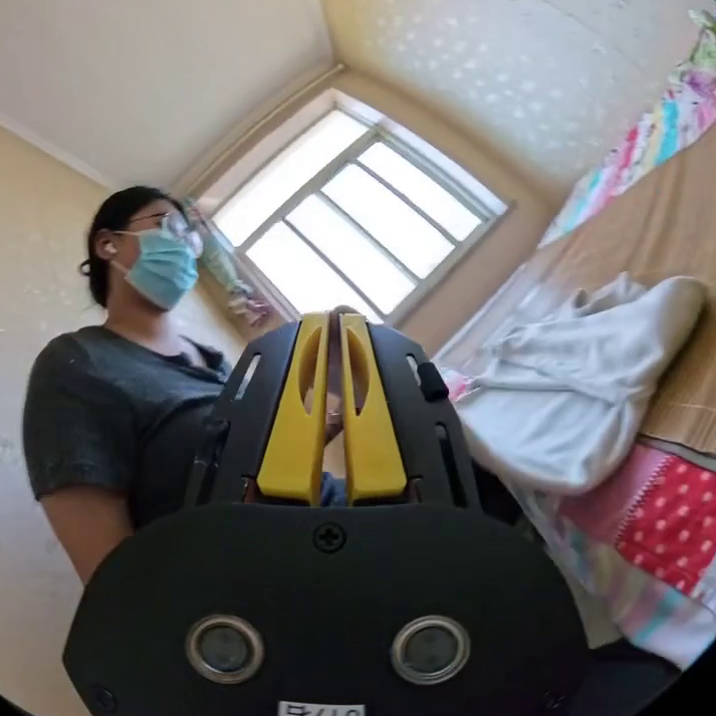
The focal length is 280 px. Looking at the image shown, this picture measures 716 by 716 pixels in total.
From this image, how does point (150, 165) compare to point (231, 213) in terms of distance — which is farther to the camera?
point (231, 213)

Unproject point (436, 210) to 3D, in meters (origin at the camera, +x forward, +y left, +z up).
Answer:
(2.230, -0.726, 1.284)

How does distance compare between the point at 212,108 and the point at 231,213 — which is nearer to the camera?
the point at 212,108

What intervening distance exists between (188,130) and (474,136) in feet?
8.47

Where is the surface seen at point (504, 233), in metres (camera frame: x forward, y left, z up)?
(1.926, -1.187, 0.941)

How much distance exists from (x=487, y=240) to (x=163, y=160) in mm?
2935

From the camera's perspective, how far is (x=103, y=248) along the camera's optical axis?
0.33 metres

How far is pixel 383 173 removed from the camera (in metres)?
2.27

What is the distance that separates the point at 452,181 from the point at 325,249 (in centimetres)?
132.9

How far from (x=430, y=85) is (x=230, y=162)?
198.7 cm

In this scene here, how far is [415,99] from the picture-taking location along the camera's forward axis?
1903 millimetres

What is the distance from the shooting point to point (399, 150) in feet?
7.25

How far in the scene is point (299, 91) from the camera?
6.477 feet

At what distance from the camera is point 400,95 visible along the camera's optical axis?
193.3 cm

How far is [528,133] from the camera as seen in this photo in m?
1.40

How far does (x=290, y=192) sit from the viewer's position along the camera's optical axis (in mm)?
2359

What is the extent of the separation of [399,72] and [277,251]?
205.6 centimetres

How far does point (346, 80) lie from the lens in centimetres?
198.6

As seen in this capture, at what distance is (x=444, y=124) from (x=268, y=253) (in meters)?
2.05

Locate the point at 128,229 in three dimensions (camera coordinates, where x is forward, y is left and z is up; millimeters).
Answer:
(334, 383, 206)
